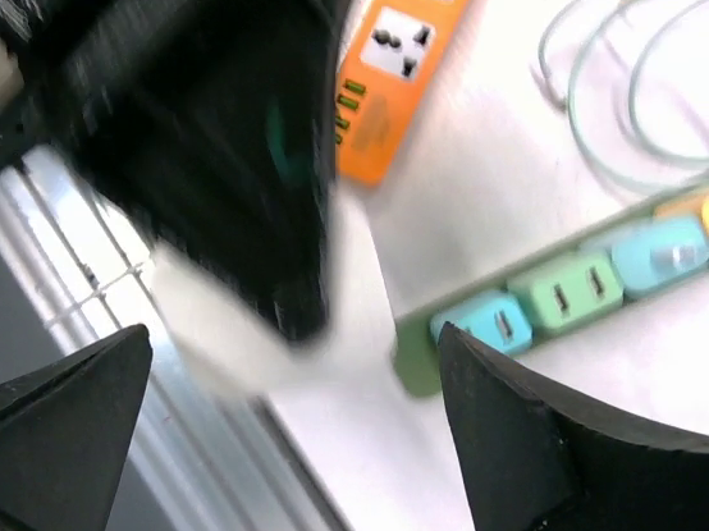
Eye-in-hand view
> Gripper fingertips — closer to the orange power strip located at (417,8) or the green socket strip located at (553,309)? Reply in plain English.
Go with the green socket strip.
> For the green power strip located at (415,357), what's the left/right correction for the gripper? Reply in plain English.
6.5 cm right or so.
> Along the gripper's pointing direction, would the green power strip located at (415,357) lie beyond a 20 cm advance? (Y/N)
N
